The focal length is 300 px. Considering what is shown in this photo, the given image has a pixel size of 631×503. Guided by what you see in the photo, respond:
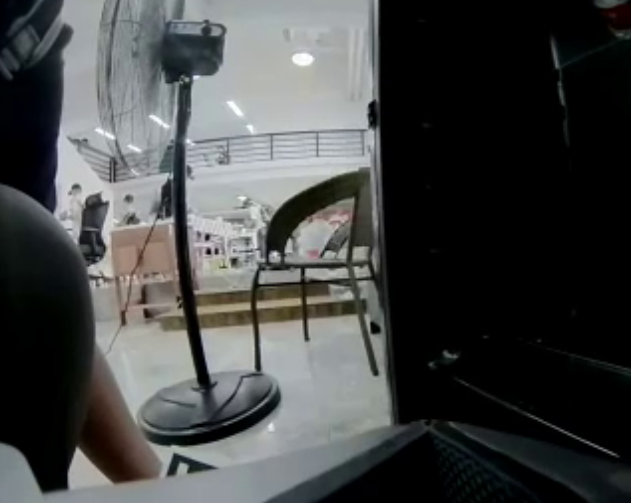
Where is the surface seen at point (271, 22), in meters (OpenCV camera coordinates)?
(-0.578, -2.229, 2.788)

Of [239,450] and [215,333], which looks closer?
[239,450]

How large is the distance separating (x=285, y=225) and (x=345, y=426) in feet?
2.02

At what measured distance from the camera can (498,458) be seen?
64 millimetres

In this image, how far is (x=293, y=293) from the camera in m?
2.27

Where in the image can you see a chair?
(311, 249)

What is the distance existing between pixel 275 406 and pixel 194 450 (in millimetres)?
250

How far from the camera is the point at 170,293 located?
259.9 centimetres

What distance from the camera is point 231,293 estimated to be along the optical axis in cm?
227.0

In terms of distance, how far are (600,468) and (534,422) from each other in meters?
0.17

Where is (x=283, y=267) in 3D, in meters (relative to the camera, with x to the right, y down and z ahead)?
(-0.105, 0.051, 1.036)

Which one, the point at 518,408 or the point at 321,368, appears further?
the point at 321,368

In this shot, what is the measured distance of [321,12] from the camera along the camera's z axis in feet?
8.75

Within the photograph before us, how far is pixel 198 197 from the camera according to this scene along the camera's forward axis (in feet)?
20.65

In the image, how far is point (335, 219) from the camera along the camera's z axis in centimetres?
220.8

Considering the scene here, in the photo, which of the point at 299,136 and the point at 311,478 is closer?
the point at 311,478

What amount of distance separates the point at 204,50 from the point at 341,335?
4.238 ft

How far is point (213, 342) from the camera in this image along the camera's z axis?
1664 mm
